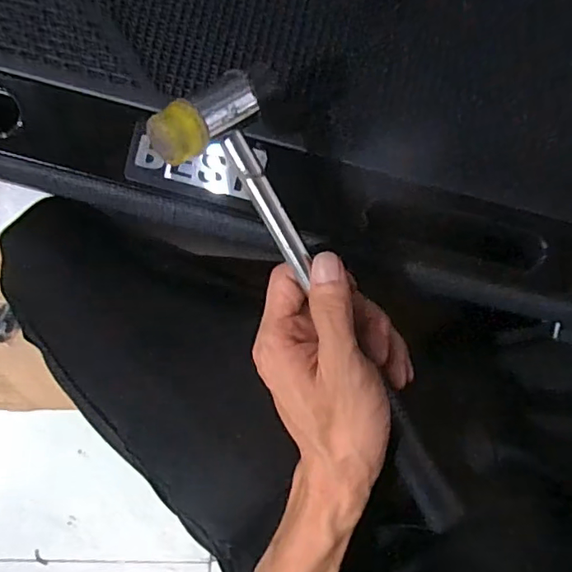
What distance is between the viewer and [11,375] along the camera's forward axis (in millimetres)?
607

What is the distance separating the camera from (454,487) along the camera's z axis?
317 mm

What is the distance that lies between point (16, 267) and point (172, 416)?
19.8 cm

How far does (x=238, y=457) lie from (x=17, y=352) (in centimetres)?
33.9

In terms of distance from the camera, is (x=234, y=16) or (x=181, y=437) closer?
(x=234, y=16)

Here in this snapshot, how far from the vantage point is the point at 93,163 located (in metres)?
0.304

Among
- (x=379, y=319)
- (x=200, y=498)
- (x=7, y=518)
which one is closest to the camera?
(x=379, y=319)

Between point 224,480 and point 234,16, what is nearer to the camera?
point 234,16

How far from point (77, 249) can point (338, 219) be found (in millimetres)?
229

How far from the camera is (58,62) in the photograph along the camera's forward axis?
298 mm

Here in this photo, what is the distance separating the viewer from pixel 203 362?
1.369 ft

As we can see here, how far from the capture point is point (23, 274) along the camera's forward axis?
1.499 ft

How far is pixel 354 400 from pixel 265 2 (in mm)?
228

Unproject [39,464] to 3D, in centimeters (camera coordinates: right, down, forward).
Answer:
(-28.7, 20.8, 62.1)

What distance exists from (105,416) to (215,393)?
0.091 metres

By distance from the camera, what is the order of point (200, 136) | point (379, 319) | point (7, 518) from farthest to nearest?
1. point (7, 518)
2. point (379, 319)
3. point (200, 136)

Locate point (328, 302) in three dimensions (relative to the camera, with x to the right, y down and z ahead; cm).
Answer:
(2.0, 0.8, 25.3)

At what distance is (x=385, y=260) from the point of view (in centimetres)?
31.0

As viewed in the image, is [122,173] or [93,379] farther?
[93,379]

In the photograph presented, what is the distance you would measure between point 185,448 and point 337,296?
0.224 metres

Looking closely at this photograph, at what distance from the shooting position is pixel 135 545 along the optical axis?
62.9 cm

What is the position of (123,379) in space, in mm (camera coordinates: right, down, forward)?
(-129, 74, 421)

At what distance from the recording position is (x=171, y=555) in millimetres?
629
